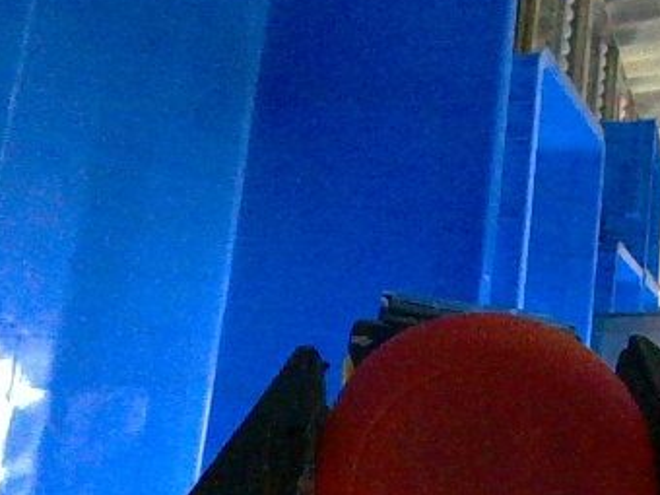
Query: please estimate depth for the point at column 317, row 457
Result: Roughly 8 cm.
Query: What distance is there between the blue wall at column 117, row 206 and the red cap at column 486, row 480?
Result: roughly 35 cm
Query: Measured from the camera, is the red cap at column 486, row 480 farther than the blue wall at column 117, row 206? (Y/N)
Result: N
Query: How far off is the point at column 158, row 243 from whoever took this picture?
Result: That's 44 cm.
